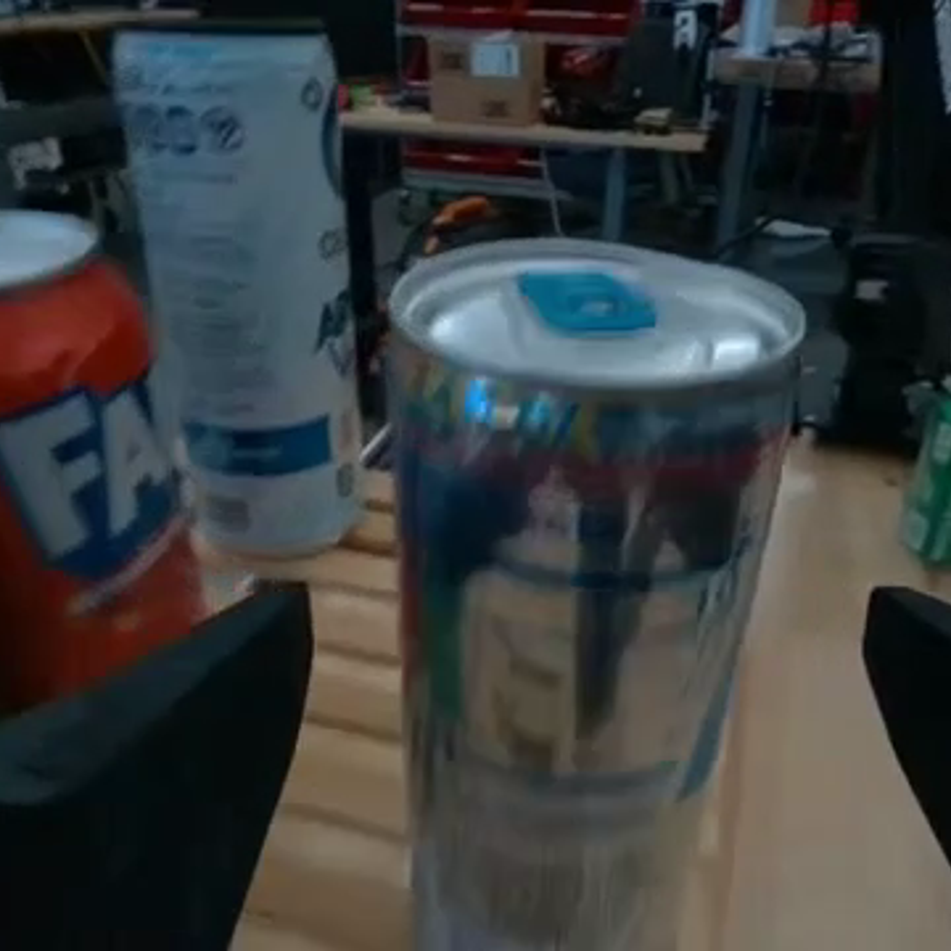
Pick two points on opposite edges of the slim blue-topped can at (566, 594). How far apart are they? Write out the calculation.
Physical size ≈ 4.7 cm
Edges: (400, 594), (754, 594)
Size in pixels = 754 − 400 = 354 px
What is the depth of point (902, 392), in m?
0.710
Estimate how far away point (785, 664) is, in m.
0.495
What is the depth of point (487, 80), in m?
2.733
